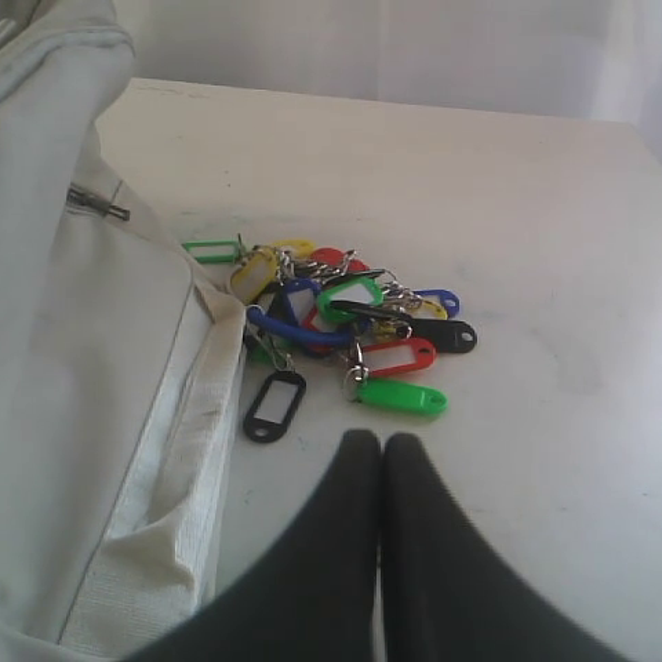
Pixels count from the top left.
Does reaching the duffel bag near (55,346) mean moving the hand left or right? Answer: For the duffel bag near (55,346), it's left.
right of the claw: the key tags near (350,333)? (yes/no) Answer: No
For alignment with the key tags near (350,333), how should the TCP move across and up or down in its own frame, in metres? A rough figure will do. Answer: It's 0.01 m left and 0.07 m down.
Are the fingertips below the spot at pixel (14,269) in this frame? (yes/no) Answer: Yes.
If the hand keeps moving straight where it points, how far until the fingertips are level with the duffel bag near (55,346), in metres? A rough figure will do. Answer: Around 0.15 m forward.
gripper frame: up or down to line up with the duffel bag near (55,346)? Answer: Move down.
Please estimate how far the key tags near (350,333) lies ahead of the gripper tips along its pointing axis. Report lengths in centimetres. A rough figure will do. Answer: 24 cm from the fingertips.
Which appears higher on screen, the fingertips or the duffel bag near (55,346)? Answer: In the camera image, the duffel bag near (55,346) appears higher than the fingertips.
